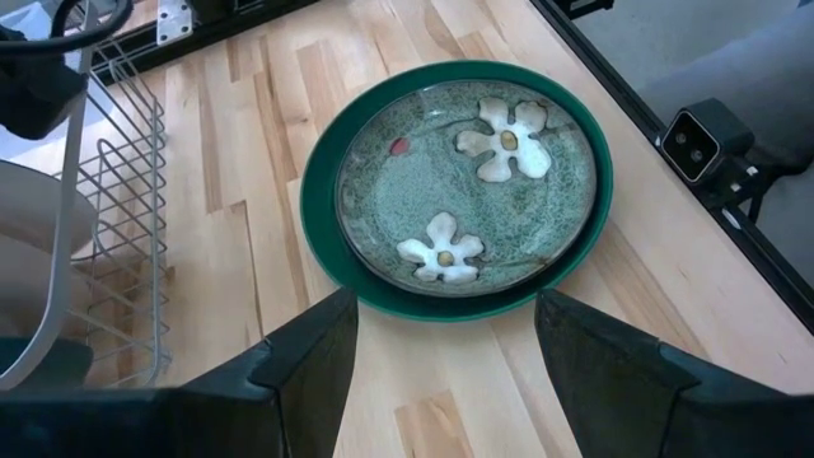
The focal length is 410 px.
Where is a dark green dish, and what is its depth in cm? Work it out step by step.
Position in the image: (413, 305)
Endpoints: (318, 260), (594, 122)
Size in pixels = sqrt((594 - 318)**2 + (260 - 122)**2) = 309 px
Real size ~ 24.4 cm
Depth = focal length * real size / size in pixels = 410 * 24.4 / 309 = 32.4 cm
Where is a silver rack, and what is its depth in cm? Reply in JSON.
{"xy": [115, 163], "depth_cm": 46.8}
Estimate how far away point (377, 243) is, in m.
0.333
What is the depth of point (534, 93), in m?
0.360
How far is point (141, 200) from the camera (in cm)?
42.6
